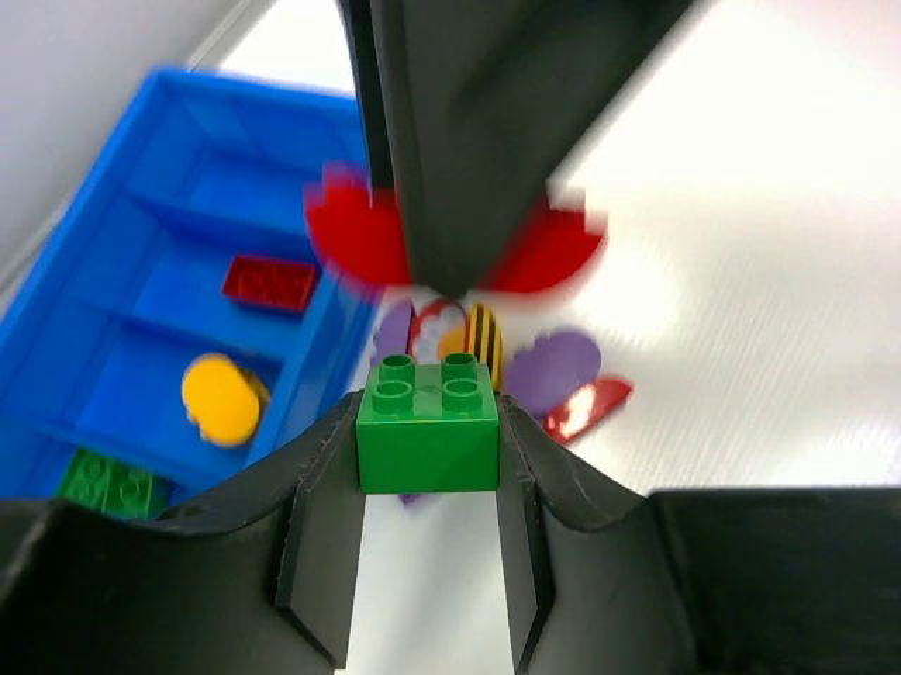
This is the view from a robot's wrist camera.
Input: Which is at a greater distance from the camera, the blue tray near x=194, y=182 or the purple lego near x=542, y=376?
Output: The more distant is the blue tray.
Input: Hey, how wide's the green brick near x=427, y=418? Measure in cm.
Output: Somewhere near 3.0 cm.
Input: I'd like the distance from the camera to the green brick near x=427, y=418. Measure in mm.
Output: Roughly 120 mm from the viewpoint.
